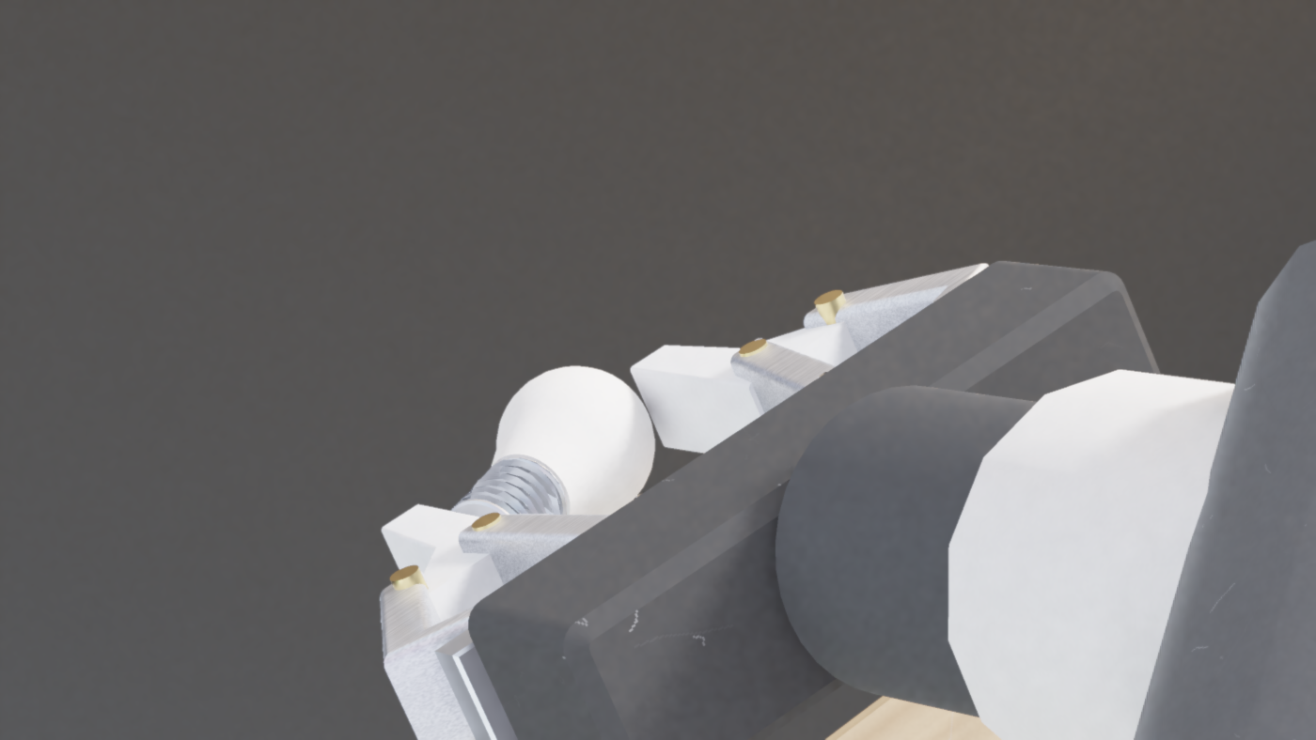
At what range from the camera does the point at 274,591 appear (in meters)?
1.862

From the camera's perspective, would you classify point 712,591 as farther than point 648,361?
No

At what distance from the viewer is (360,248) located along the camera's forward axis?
6.330 ft

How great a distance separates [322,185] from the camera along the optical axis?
1942 millimetres

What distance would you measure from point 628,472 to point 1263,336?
18.8 cm

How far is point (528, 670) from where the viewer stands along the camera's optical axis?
73.7 cm

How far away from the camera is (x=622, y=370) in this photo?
6.248 feet

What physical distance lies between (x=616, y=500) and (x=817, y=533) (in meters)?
0.105

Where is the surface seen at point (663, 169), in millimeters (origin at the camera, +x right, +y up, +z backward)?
(2, 71, -1945)

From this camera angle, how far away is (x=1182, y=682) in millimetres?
626

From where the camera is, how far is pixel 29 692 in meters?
1.843

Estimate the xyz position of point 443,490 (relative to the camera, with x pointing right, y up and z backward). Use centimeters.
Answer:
(-7.4, -4.1, -188.1)

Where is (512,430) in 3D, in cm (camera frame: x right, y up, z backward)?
(-2.2, -0.9, -82.6)

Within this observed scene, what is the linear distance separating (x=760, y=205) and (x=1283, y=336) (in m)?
1.291

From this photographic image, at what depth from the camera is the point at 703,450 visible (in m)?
0.829

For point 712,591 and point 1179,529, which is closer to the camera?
point 1179,529

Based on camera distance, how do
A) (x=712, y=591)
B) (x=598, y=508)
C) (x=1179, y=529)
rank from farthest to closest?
(x=598, y=508) → (x=712, y=591) → (x=1179, y=529)

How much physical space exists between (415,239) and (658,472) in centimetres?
12.7

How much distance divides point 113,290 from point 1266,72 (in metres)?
0.418

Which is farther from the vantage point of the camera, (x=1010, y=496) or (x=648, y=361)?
(x=648, y=361)

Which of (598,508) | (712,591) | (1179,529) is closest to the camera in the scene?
(1179,529)

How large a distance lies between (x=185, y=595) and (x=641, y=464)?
1.046 meters

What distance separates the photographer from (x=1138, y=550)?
0.660 m
